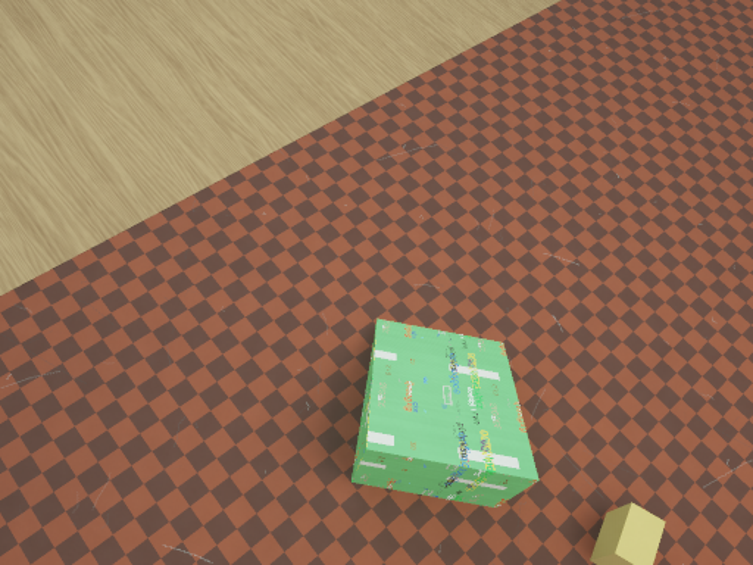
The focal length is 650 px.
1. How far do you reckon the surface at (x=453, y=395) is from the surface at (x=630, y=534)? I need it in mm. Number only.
107
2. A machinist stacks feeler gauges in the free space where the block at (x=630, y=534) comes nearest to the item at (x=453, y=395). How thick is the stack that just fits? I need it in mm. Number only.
54
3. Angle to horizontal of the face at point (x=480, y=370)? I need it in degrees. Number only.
34
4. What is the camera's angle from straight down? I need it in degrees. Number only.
30
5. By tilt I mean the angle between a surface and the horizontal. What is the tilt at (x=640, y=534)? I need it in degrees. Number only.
0
